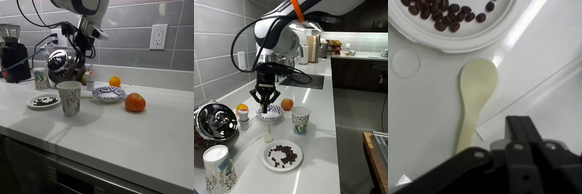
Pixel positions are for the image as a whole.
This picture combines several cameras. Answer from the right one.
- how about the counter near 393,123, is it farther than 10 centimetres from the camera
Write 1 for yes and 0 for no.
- 1
